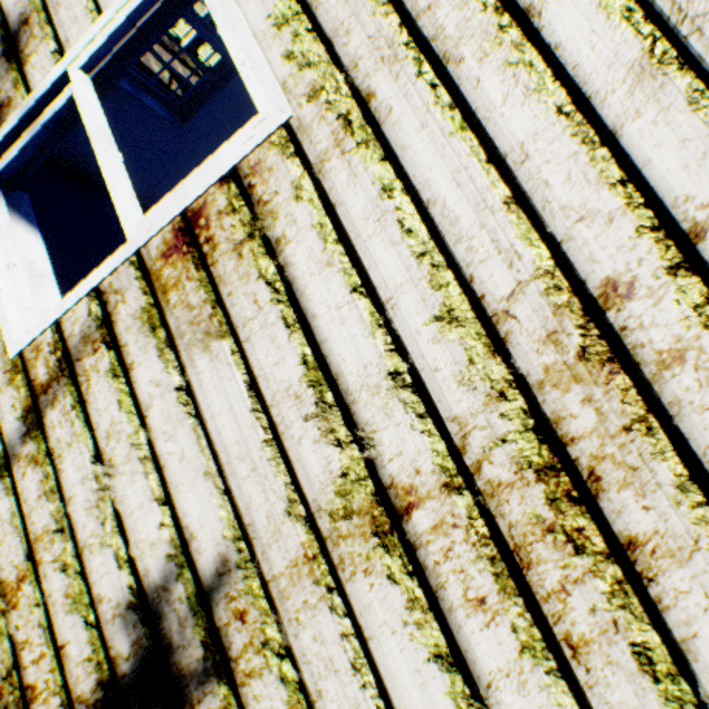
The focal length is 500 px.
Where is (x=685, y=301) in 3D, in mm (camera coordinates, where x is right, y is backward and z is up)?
(792, -1116, 127)

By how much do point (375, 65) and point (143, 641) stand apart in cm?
208

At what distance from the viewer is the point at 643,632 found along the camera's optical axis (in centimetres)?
106

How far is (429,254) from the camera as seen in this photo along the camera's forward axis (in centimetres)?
145

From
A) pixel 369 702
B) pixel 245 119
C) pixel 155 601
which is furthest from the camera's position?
pixel 245 119

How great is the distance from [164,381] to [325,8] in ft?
4.56

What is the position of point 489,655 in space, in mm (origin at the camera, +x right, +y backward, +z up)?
(354, -1212, -784)

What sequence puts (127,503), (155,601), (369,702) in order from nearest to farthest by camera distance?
(369,702) → (155,601) → (127,503)

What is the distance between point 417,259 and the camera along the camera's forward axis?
4.80ft

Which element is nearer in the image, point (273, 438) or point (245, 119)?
point (273, 438)

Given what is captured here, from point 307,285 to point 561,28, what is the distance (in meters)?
1.01

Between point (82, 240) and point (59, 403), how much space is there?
299 centimetres

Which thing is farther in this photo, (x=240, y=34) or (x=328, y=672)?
(x=240, y=34)

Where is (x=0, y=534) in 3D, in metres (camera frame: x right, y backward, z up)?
(-1.46, -2.19, -0.76)

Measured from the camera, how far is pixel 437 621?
4.23ft

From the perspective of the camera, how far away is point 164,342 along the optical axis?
189 cm

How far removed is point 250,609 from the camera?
1574 mm

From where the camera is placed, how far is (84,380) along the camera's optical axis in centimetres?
207

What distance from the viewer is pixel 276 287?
1691mm

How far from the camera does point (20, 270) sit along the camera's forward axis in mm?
2464

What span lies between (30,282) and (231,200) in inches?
52.3

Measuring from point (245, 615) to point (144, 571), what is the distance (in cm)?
45

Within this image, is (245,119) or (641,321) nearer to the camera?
(641,321)
